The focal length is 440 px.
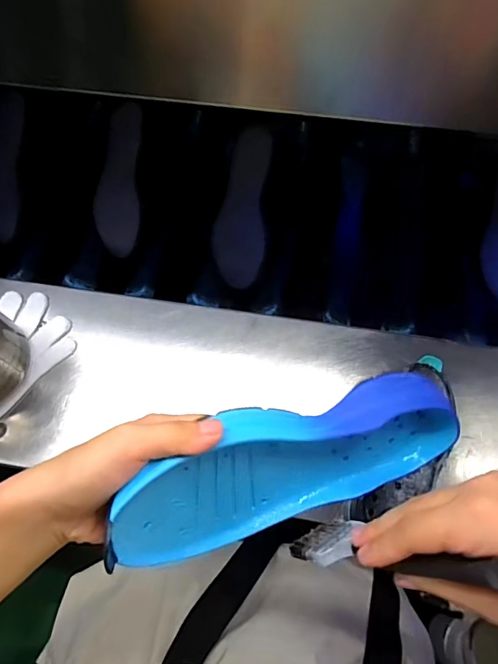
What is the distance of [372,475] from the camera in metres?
0.333

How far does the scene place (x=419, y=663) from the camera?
0.397 meters

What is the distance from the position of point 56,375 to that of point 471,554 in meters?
0.495

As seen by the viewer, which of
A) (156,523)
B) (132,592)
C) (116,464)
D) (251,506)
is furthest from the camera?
(132,592)

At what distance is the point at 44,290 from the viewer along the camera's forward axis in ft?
1.957

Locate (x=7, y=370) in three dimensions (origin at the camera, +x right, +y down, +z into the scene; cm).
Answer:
(-28.1, 4.5, 50.7)

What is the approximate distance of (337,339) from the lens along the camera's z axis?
55.8 cm

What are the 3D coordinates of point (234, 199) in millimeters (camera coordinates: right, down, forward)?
(-22, -198, 650)

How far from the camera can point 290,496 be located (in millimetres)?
315

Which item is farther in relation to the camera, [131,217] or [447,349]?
[131,217]

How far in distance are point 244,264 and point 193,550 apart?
17.32 inches

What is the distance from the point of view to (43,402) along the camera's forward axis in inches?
21.43

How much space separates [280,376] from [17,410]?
330 mm

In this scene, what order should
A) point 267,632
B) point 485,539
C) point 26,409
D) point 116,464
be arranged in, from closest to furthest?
point 485,539 → point 116,464 → point 267,632 → point 26,409

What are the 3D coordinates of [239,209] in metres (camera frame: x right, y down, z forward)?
(-0.015, -0.181, 0.648)

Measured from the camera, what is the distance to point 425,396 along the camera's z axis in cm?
31.4

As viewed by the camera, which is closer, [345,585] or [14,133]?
[345,585]

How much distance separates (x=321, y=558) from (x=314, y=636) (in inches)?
5.59

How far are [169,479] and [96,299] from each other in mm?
393

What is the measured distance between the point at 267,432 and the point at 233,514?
0.073 metres

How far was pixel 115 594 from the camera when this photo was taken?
44.2 cm

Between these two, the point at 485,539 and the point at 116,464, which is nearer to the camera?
the point at 485,539

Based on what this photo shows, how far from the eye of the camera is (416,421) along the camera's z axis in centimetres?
33.6
